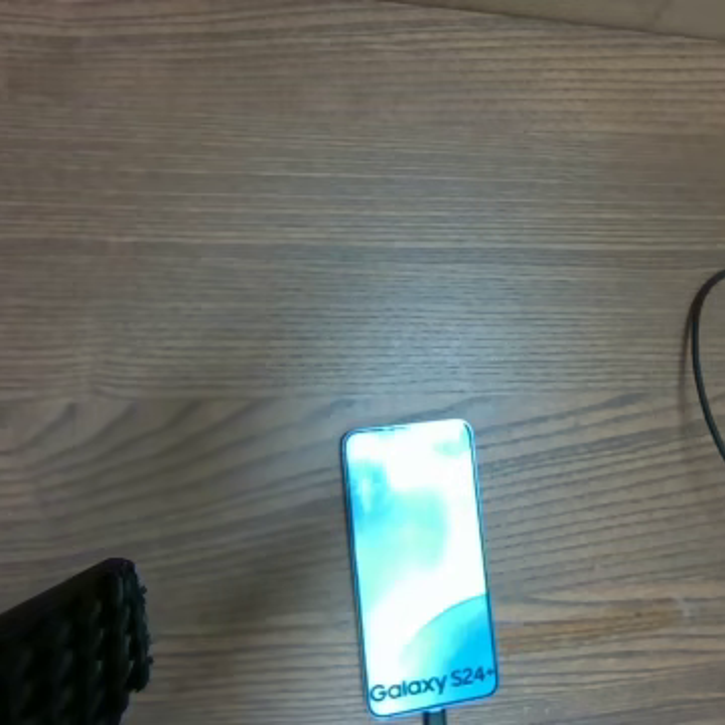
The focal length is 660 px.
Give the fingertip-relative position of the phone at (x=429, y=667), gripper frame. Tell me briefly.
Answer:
Should be 17 mm left, 239 mm down and 181 mm forward.
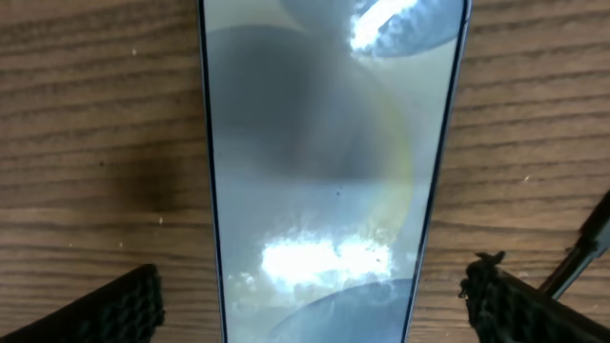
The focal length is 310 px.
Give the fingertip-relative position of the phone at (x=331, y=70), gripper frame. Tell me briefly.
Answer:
Should be 8 mm right, 59 mm up and 23 mm forward.
